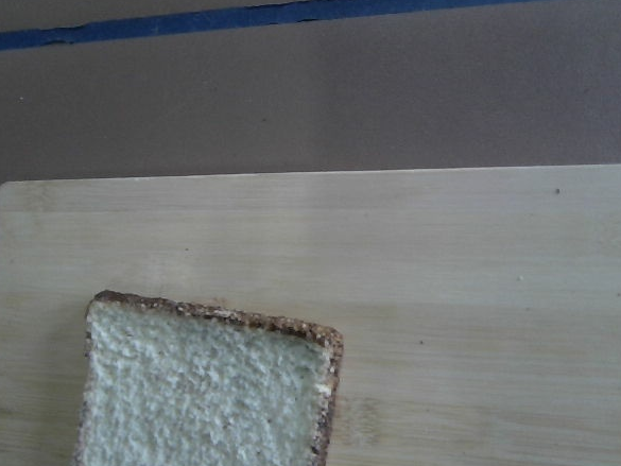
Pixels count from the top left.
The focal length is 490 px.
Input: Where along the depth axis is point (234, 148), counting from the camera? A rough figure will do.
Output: 0.23 metres
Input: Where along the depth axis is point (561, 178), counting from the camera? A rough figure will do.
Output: 0.19 metres
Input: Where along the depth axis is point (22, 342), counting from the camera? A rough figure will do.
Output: 0.23 metres
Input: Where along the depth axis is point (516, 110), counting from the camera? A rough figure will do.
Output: 0.21 metres
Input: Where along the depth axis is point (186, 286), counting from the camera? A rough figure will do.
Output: 0.22 metres
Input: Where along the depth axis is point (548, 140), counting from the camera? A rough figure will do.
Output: 0.20 metres
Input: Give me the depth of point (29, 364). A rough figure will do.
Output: 0.23 metres
